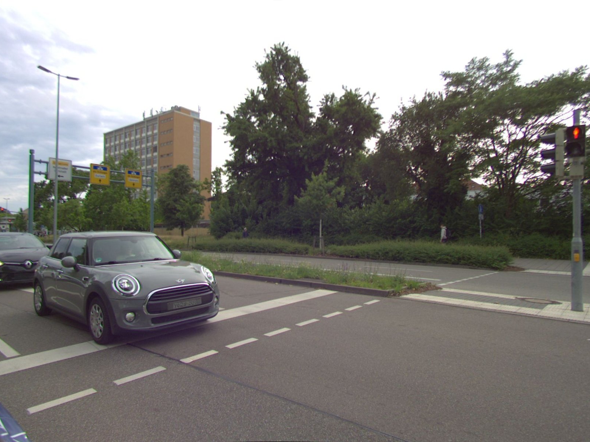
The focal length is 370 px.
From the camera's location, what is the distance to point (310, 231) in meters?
31.4

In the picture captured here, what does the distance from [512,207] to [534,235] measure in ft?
17.4

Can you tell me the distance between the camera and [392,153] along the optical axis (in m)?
27.2

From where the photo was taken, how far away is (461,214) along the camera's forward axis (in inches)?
949

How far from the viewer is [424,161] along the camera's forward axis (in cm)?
2659

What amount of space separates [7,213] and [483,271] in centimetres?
7888

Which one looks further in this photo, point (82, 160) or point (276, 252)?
point (82, 160)

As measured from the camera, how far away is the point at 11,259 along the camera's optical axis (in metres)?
9.05

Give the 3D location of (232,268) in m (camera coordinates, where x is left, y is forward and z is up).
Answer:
(1.98, 11.54, -1.45)

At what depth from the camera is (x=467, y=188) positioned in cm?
2807

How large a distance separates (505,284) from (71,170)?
106 ft

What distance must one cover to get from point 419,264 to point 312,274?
9828mm

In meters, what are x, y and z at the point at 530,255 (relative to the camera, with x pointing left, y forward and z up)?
(-12.92, 20.81, -1.83)

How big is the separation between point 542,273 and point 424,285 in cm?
845

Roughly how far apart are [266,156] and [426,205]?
14377 millimetres

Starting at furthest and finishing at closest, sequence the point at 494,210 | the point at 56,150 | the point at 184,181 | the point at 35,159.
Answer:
the point at 184,181 > the point at 35,159 > the point at 56,150 > the point at 494,210

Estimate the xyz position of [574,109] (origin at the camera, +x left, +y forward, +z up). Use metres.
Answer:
(-4.88, 6.64, 1.91)

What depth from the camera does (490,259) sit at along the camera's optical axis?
16.3m

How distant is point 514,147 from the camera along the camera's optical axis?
25.4 meters

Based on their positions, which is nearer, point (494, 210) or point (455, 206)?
point (494, 210)

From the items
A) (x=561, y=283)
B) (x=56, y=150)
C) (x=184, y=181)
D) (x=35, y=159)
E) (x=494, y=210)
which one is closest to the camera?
(x=561, y=283)

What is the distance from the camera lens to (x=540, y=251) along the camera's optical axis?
20513mm

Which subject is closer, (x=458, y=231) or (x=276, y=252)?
(x=276, y=252)
